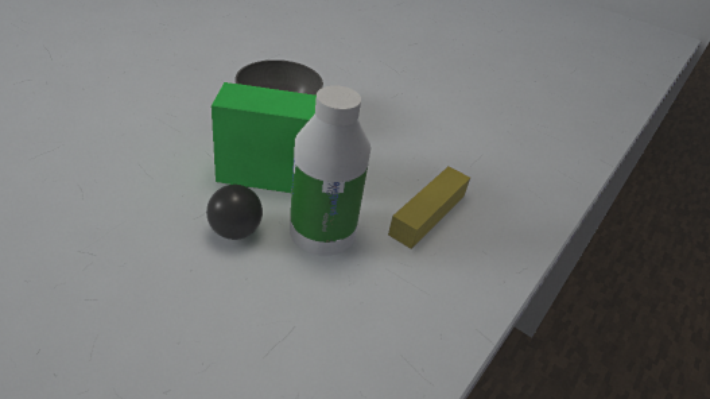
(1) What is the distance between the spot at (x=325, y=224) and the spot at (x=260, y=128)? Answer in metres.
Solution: 0.097
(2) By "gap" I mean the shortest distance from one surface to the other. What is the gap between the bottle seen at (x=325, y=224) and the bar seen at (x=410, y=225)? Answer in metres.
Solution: 0.027
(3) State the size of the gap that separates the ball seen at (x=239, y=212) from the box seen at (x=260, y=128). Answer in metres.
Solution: 0.034
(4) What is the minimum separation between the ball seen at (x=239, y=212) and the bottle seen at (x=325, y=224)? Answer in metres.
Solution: 0.022
